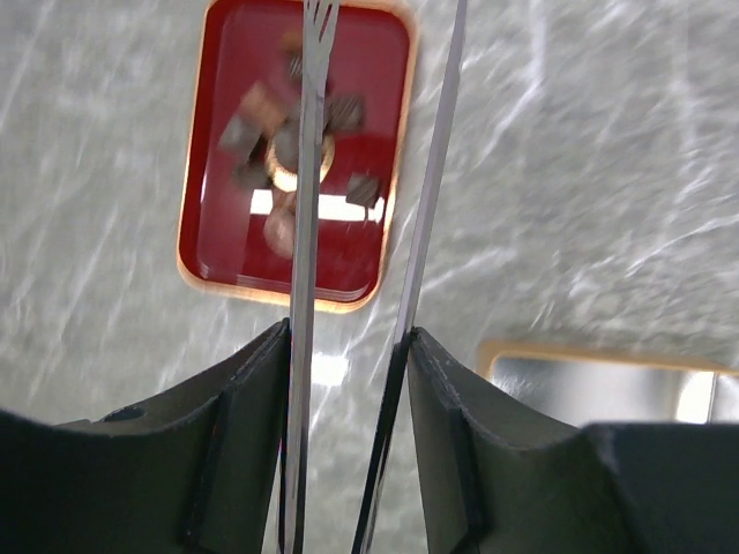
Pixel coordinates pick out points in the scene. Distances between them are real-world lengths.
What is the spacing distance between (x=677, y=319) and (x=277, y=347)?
1.197ft

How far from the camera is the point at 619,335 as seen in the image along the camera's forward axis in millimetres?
366

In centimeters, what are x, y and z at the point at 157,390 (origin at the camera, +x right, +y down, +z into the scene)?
(-18.5, 9.8, 39.6)

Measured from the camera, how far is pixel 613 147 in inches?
14.03

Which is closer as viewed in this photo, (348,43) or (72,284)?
(348,43)

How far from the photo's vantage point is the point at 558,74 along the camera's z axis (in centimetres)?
35.5

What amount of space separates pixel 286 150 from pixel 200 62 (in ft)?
0.330

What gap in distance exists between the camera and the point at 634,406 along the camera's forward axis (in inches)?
14.46

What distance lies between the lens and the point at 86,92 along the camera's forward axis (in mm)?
381

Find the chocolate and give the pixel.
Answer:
(290, 151)

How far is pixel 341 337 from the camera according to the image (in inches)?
15.02

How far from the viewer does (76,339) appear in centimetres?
39.7

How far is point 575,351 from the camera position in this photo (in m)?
0.356

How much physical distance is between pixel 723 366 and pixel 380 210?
0.302m

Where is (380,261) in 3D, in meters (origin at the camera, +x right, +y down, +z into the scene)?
(0.010, -0.015, 0.361)

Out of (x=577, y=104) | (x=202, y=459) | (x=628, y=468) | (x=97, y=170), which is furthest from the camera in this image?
(x=97, y=170)

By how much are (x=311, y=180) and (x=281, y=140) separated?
0.665 feet

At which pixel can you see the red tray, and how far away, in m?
(204, 221), 0.378 m

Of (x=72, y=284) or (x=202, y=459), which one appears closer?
(x=202, y=459)
